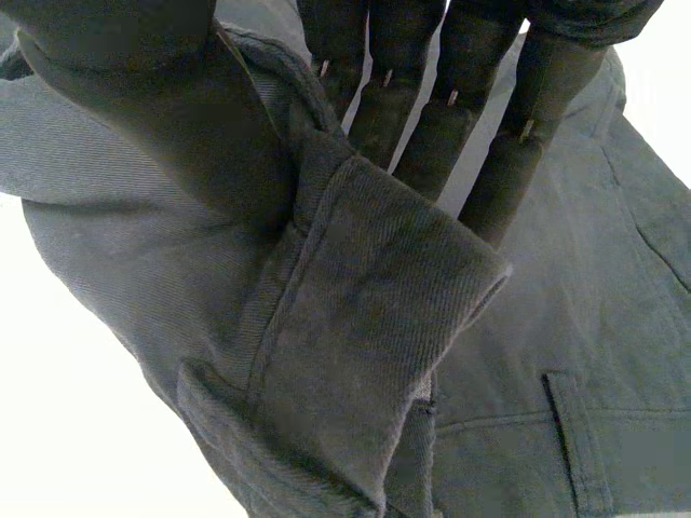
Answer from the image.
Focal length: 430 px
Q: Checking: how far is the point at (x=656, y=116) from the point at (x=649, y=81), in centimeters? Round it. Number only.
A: 7
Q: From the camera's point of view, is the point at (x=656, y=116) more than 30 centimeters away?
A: Yes
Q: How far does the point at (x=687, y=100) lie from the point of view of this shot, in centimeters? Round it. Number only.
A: 48
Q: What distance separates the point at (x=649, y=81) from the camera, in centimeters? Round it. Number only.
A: 48
